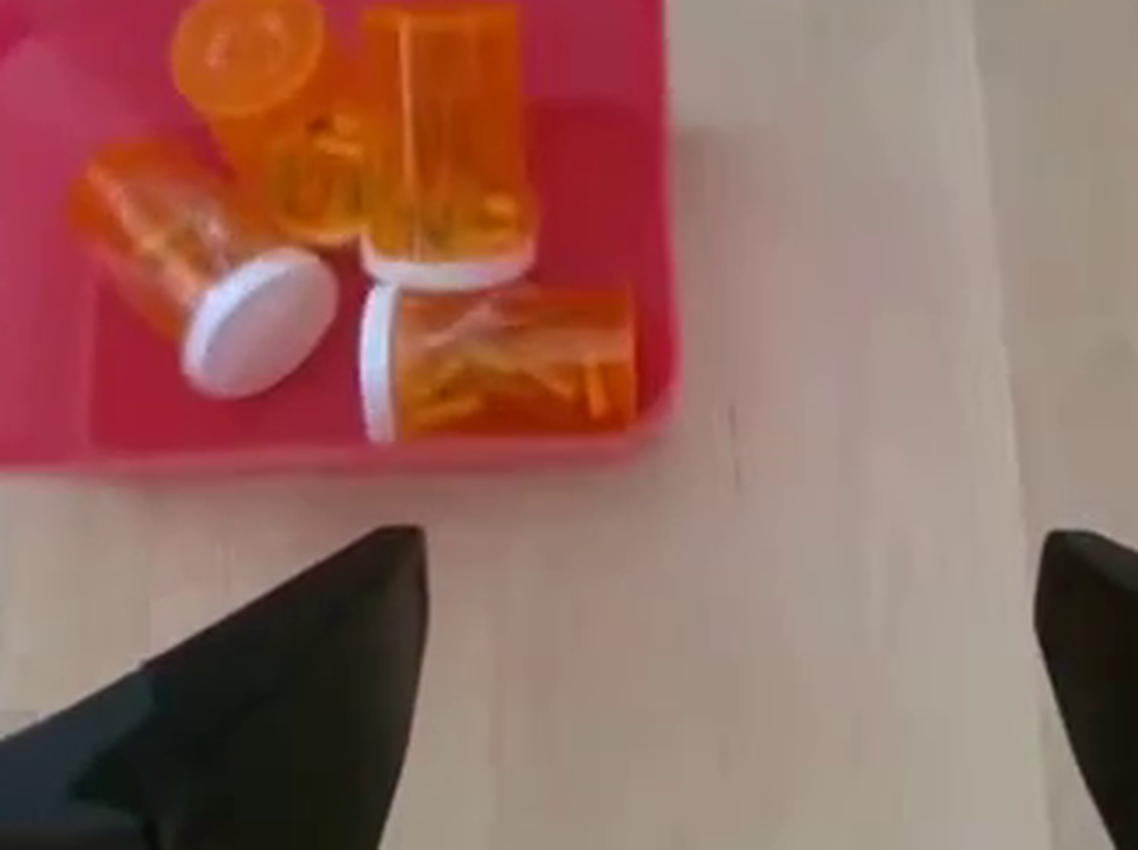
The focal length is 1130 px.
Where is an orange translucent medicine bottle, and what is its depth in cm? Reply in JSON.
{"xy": [232, 295], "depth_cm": 27.6}
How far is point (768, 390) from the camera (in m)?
0.303
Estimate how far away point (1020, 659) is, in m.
0.283
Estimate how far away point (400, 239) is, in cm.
26.8
